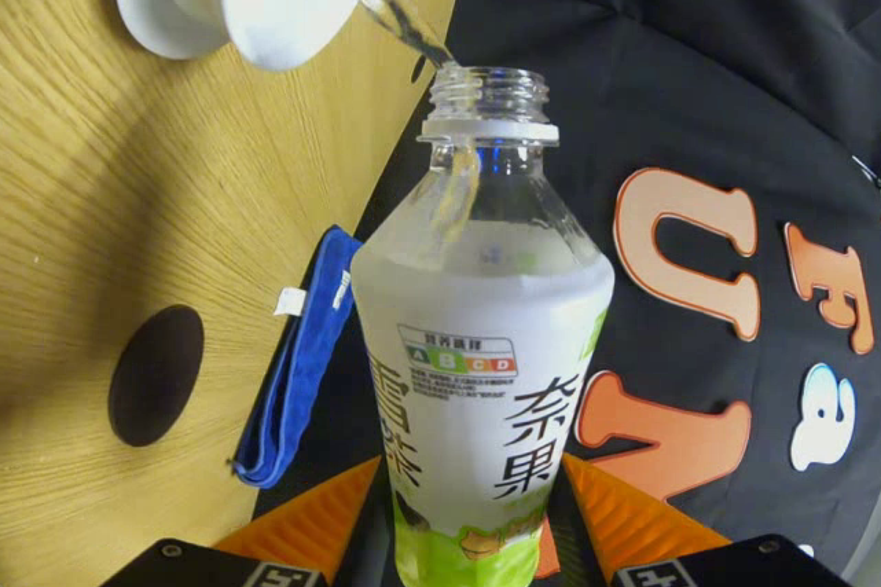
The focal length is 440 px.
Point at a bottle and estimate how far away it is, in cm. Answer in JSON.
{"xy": [483, 275], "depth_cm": 7.5}
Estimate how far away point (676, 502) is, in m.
0.467
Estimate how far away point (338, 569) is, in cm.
7.0
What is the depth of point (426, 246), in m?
0.080
